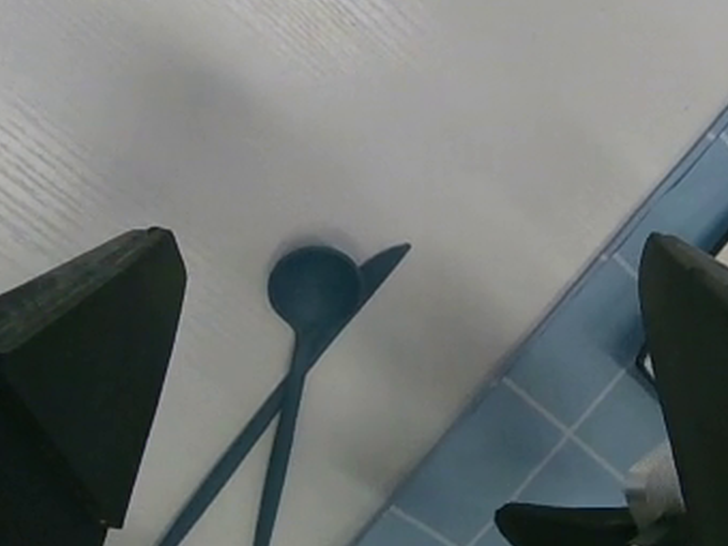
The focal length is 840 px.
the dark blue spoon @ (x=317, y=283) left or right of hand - Left.
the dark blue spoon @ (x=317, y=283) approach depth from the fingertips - 11 cm.
